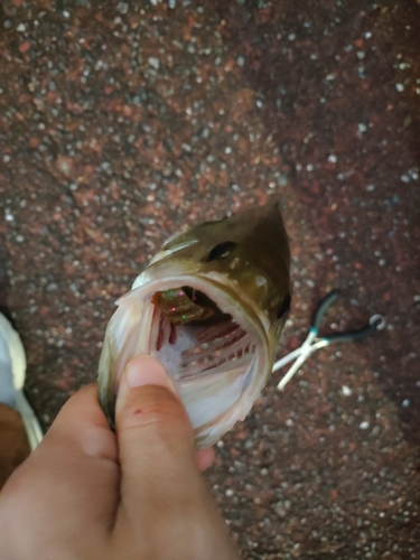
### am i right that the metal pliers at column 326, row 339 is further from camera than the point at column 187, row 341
Yes.

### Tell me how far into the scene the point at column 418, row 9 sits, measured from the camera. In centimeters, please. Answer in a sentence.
The point at column 418, row 9 has a depth from the camera of 83.3 cm.

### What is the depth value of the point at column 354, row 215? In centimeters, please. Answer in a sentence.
From the viewpoint of this photo, the point at column 354, row 215 is 86.5 cm away.

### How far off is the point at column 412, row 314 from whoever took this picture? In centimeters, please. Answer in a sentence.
The point at column 412, row 314 lies at roughly 88.1 cm from the camera.

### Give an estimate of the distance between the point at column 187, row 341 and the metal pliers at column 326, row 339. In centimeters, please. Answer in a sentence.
Between the point at column 187, row 341 and the metal pliers at column 326, row 339, the distance is 29.1 cm.

